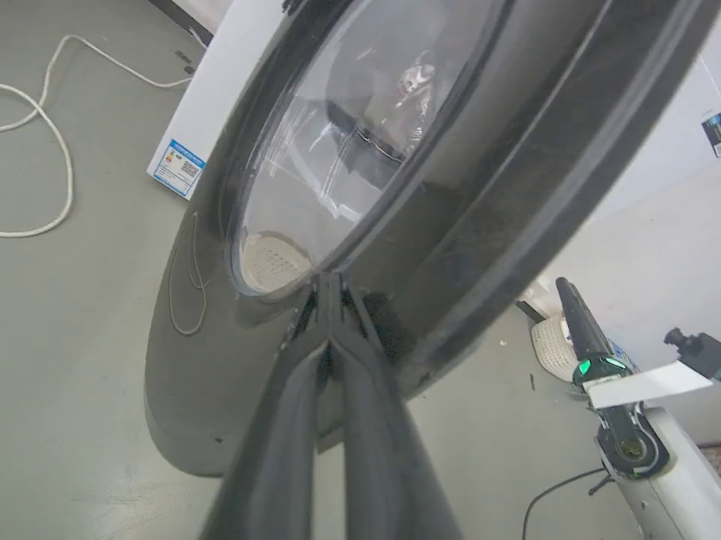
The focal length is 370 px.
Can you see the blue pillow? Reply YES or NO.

NO

Range to the blue sticker? Measure in cm.

64.1 cm

how far away is point (x=510, y=475) from point (x=507, y=472)
Measure in cm.

1.3 cm

Depth of point (x=28, y=297) from the viewer? Measure in cm.

49.0 cm

